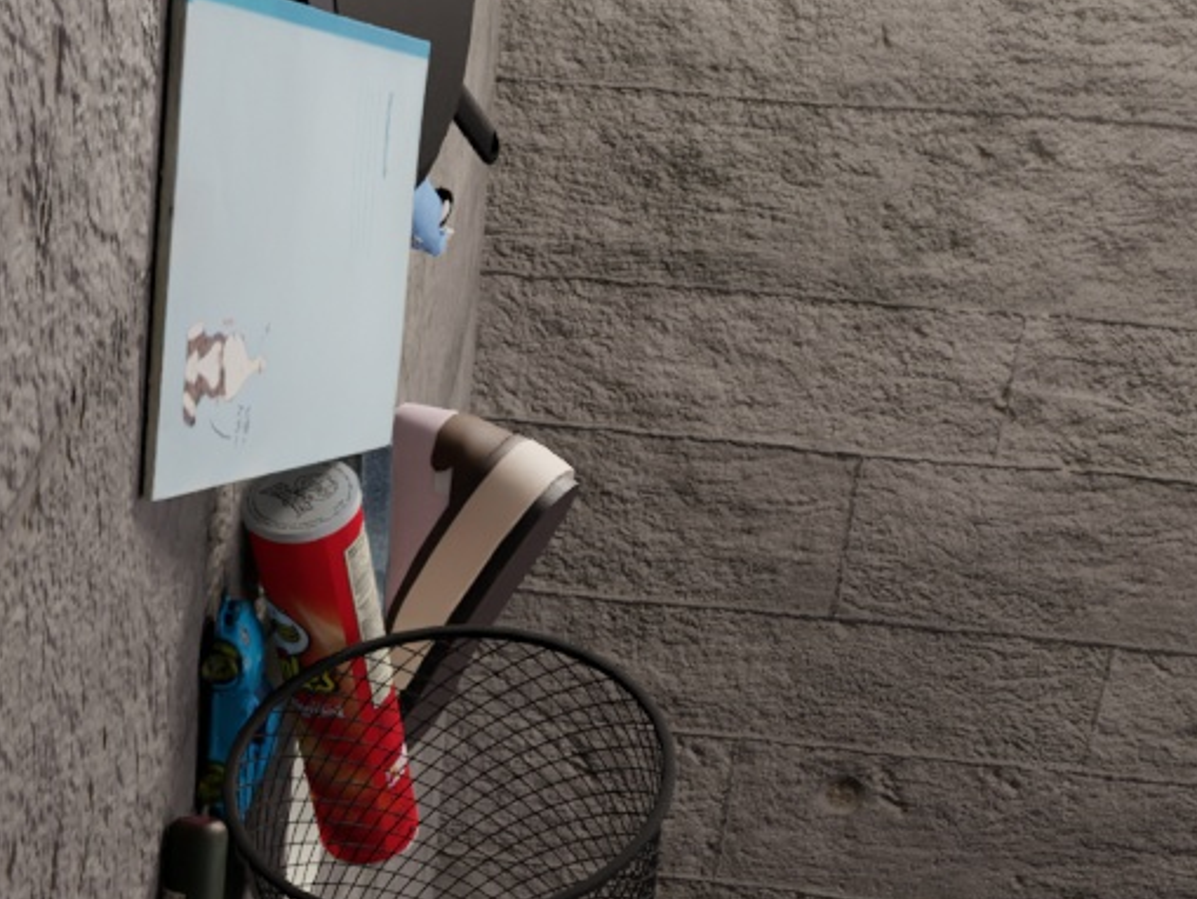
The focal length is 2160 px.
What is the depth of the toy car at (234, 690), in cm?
95.7
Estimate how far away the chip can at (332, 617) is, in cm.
99.0
